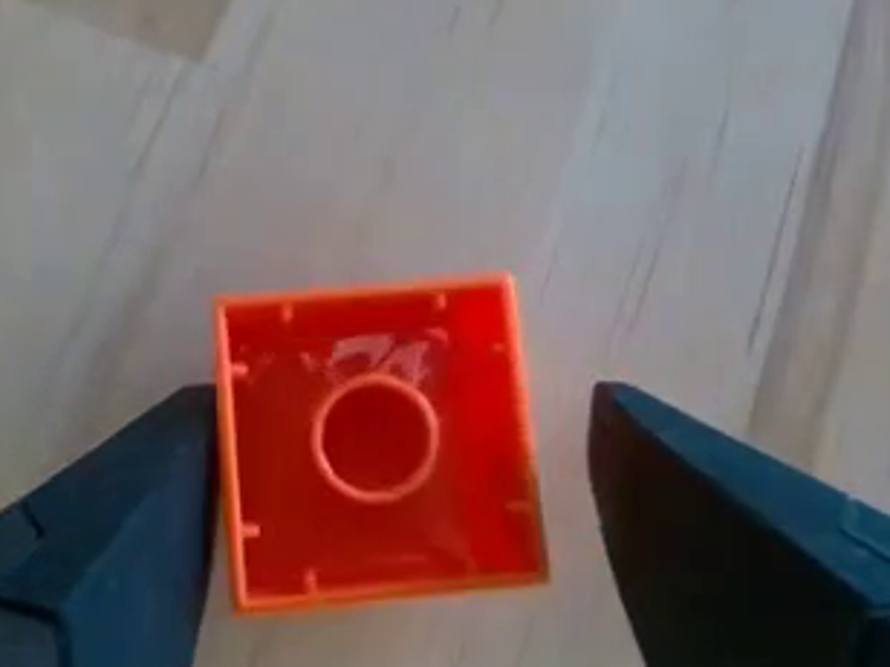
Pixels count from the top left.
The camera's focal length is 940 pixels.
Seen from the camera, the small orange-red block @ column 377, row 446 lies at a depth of 0.096 meters.
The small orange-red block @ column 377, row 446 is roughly 0.032 meters across.
